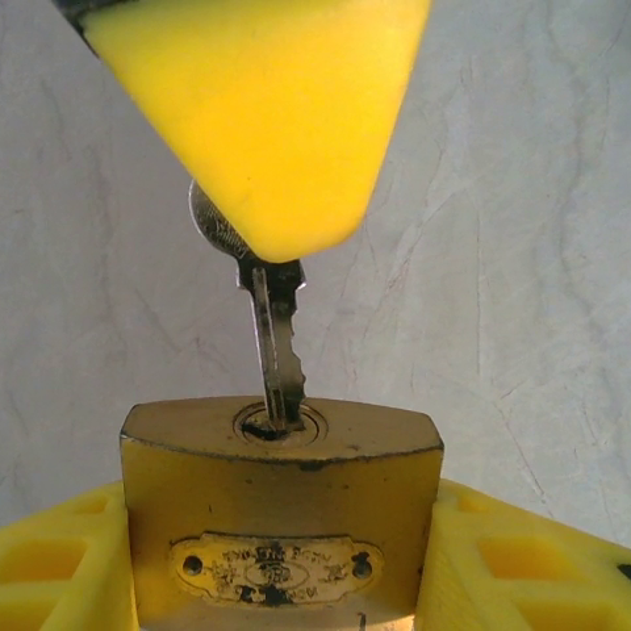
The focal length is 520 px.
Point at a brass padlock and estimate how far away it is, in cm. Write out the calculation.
Location: (299, 531)
Edge pixels: (129, 514), (430, 514)
Span in pixels = 430 - 129 = 301 px
Actual span: about 4.4 cm
Distance = focal length * actual span / span in pixels = 520 * 4.4 / 301 = 7.6 cm
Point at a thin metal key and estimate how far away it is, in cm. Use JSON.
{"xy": [272, 283], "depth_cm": 7.6}
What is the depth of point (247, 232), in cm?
6.7
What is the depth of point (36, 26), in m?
0.483
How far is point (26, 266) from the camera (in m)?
0.434
